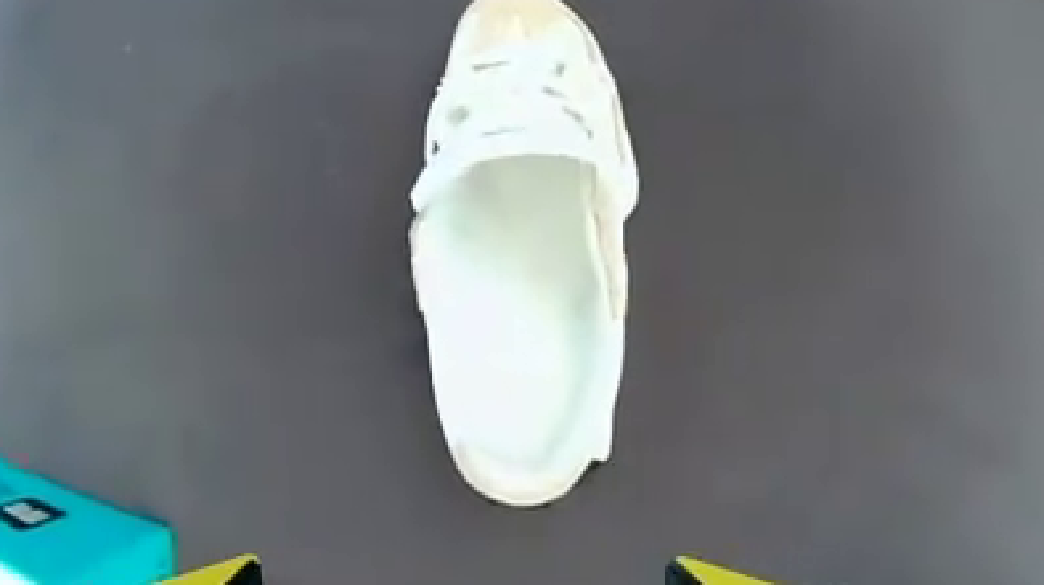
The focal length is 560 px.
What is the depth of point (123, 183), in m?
0.37
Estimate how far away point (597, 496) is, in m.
0.33
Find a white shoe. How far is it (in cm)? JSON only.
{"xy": [555, 382], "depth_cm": 24.4}
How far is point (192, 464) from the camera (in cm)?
36.8
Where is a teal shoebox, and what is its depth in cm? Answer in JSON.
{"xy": [46, 541], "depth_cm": 29.0}
